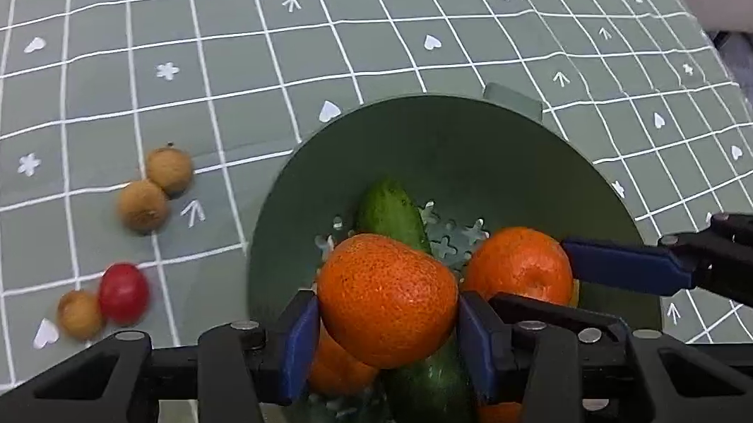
If image x increased to the left instead, would the x of the cucumber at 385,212 minus the x of the red cherry tomato at 122,294 be positive or negative?
negative
To crop this photo so the cucumber is cut out but the red cherry tomato at 122,294 stays in, which side should be trimmed: right or left?
right
In a top-to-bottom list of what's in the photo, would the orange at 389,301 be placed ahead of the cucumber?
no
